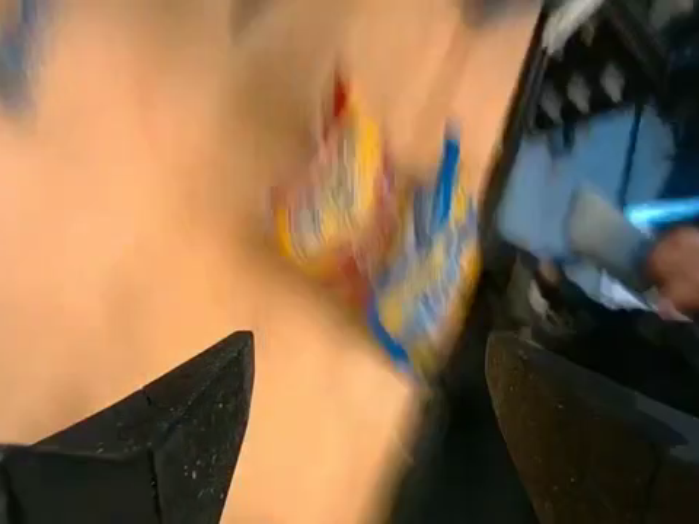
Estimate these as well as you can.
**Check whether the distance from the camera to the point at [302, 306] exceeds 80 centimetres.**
no

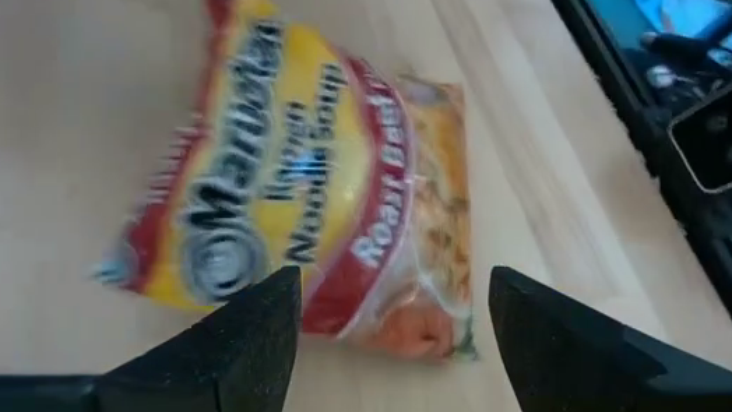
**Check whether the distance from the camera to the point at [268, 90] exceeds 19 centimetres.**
no

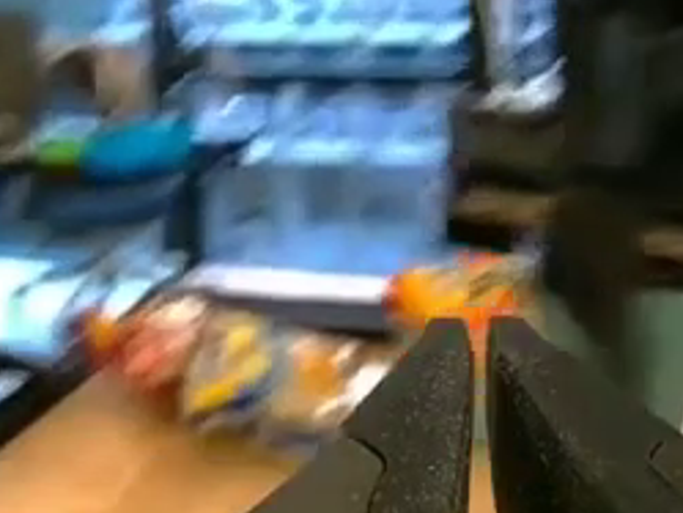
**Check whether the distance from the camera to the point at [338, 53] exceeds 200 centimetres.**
yes

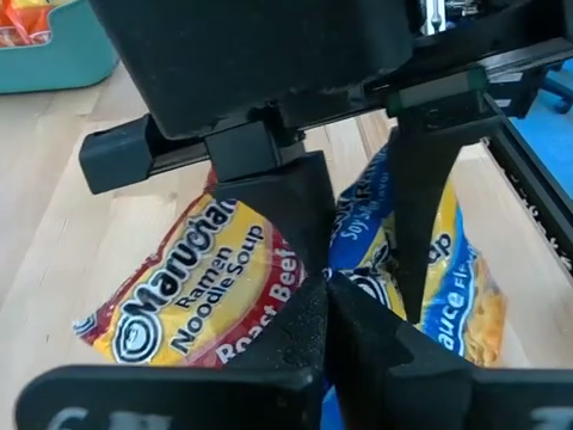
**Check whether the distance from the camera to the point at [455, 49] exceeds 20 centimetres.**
no

